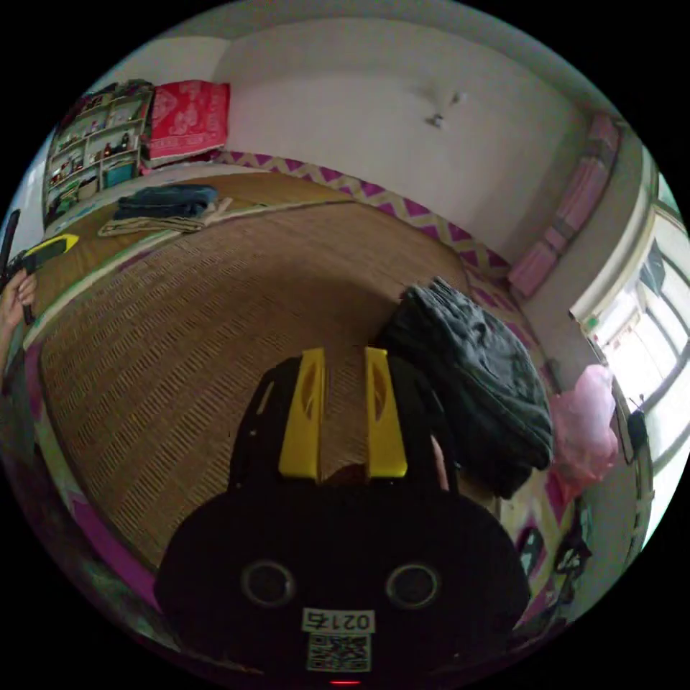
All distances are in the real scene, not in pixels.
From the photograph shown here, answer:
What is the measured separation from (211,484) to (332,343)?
0.279 metres

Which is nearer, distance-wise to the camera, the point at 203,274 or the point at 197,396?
the point at 197,396

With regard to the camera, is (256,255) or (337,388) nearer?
(337,388)

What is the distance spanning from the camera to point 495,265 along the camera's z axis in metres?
1.434

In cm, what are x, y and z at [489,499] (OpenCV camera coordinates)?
(26.6, 27.9, 25.7)

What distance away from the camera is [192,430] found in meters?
0.193

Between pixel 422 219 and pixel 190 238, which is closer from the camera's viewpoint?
pixel 190 238

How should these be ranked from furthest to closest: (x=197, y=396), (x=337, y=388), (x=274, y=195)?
(x=274, y=195)
(x=337, y=388)
(x=197, y=396)

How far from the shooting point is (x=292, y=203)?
842mm

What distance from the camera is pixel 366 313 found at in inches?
17.93

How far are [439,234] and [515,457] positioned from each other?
1778 millimetres

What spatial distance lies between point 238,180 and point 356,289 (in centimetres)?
135.3

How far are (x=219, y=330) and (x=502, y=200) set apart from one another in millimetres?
2075

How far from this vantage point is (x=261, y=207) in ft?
2.292

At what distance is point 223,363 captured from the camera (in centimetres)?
26.3

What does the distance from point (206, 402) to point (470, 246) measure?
199.2 centimetres

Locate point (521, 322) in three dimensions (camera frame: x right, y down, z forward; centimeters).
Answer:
(111.7, -17.3, 100.4)

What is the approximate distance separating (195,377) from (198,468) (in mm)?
121

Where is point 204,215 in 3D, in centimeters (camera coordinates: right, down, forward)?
(-44.2, -41.7, 45.6)

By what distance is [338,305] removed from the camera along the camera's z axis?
44.2 centimetres

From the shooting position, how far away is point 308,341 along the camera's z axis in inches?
13.59

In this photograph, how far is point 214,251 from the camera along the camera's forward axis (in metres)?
0.420

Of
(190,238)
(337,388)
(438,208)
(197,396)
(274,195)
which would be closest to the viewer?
(197,396)
